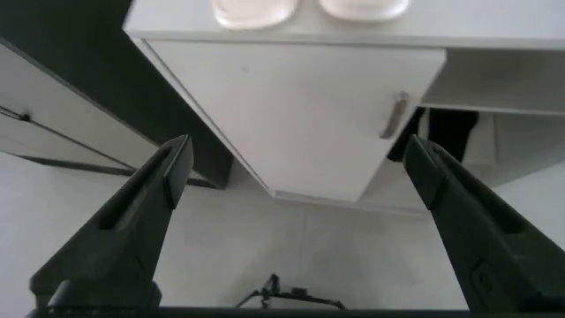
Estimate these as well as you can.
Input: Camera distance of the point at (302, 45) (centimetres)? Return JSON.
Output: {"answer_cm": 29.4}
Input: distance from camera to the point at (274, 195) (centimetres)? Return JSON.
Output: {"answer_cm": 97.1}
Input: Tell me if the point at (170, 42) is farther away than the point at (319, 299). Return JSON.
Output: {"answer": false}
